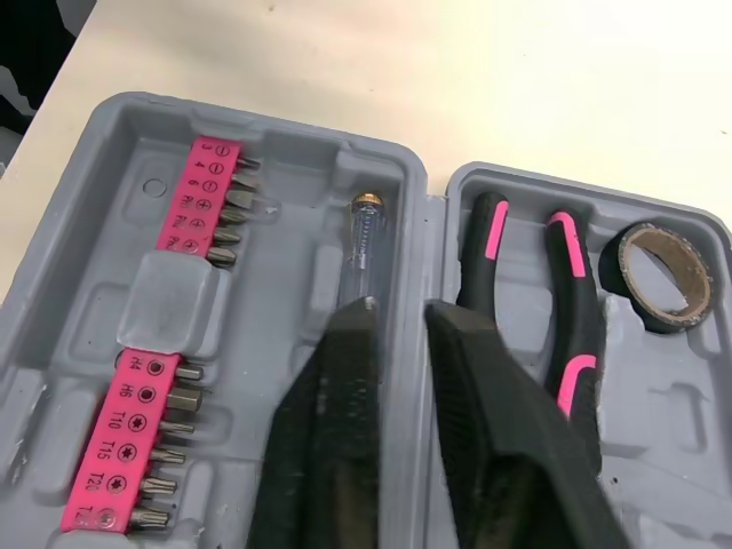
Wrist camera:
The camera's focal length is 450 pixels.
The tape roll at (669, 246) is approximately 2 inches in width.
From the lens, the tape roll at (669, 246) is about 7 inches away.
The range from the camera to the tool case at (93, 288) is 6 inches.
